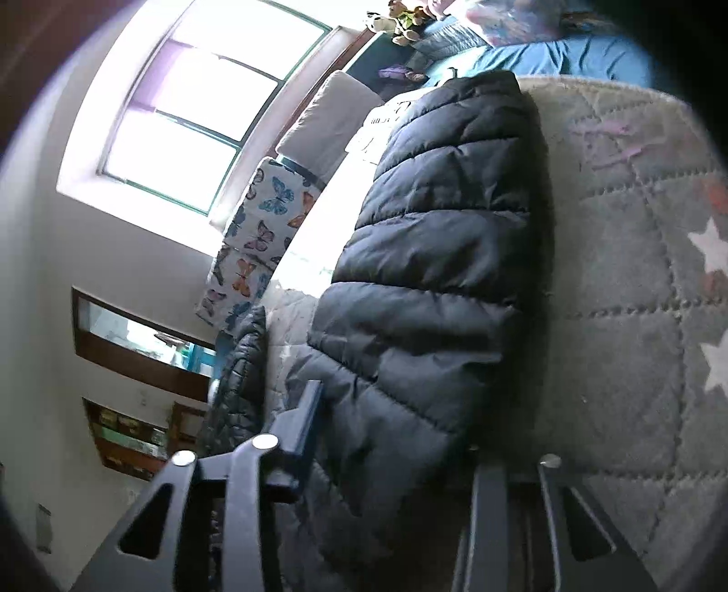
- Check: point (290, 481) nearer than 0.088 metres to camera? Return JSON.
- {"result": true}
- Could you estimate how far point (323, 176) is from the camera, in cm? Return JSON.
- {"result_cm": 153.8}
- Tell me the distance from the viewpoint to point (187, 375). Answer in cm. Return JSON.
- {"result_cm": 275.8}
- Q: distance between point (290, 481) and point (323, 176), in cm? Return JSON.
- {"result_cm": 173.2}
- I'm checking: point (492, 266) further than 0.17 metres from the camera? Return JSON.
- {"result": false}
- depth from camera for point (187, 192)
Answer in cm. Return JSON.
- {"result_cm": 219.9}
